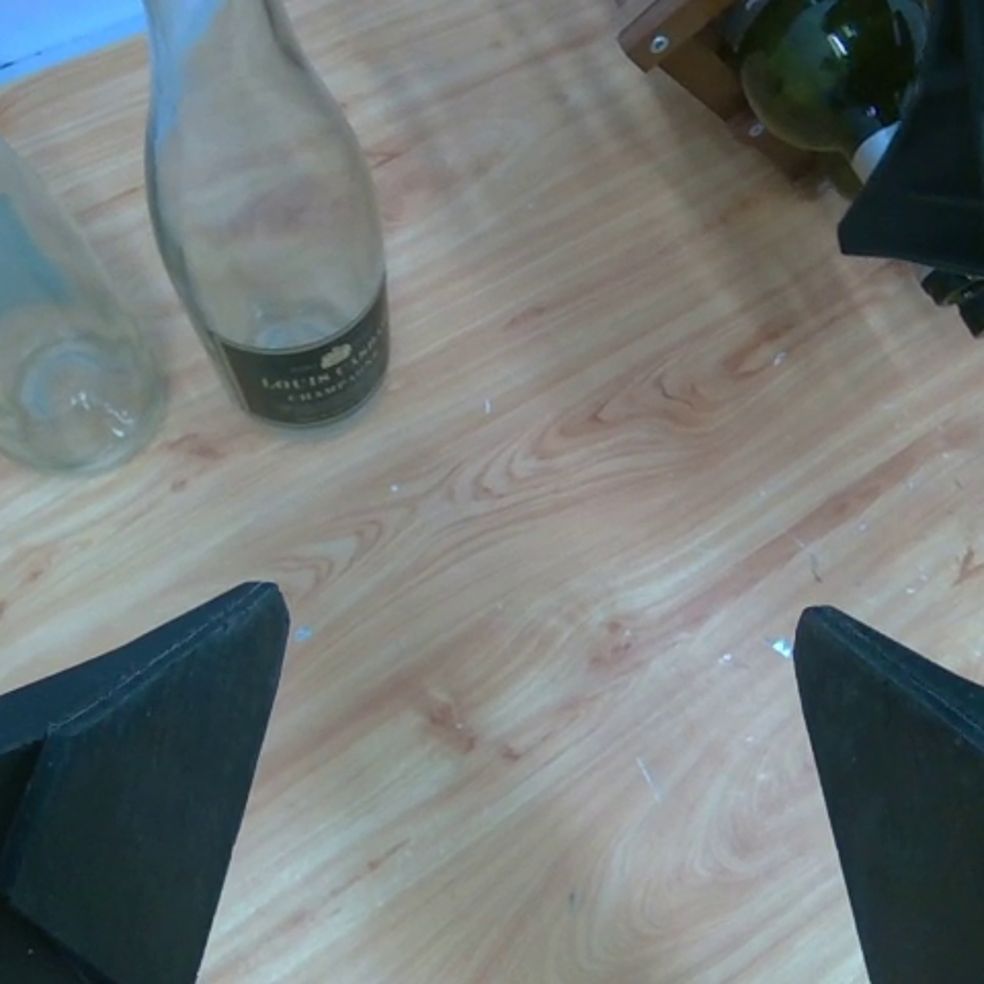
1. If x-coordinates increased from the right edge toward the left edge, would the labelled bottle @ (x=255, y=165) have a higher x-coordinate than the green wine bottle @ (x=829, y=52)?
yes
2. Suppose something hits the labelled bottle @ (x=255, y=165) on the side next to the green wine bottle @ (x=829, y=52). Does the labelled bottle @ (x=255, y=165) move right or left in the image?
left
